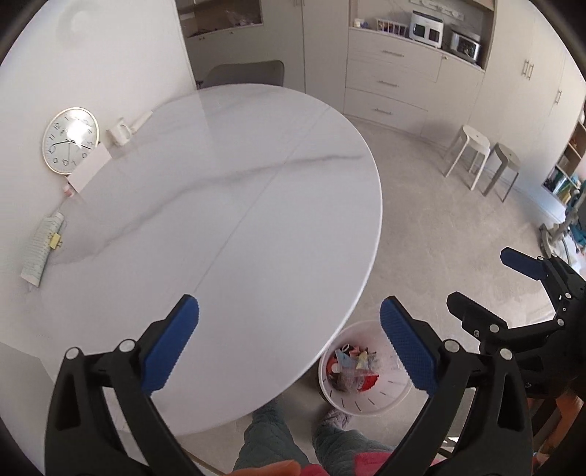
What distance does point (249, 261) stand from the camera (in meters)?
0.371

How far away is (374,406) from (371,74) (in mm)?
2154

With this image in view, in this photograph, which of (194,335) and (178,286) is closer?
(194,335)

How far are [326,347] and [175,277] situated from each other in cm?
27.7

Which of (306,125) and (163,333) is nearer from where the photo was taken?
(163,333)

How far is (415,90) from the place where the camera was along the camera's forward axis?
4.547ft

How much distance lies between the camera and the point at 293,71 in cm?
171.2

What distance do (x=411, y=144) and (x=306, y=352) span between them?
2056 mm

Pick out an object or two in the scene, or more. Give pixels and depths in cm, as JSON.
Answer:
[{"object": "round white marble table", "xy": [219, 205], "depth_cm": 43.9}]

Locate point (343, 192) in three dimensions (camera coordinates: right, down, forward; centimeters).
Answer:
(11.0, -9.3, 44.0)

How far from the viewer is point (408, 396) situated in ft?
2.553

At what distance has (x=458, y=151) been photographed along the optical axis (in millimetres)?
1392

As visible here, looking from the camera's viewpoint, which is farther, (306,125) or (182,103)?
(182,103)

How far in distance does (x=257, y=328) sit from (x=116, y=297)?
0.296 meters

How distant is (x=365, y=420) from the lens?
0.745 metres

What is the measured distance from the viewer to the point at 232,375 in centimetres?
27.5

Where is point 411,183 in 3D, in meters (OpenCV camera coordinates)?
(0.898, -0.406, 1.453)

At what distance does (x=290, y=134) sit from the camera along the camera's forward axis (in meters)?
0.560
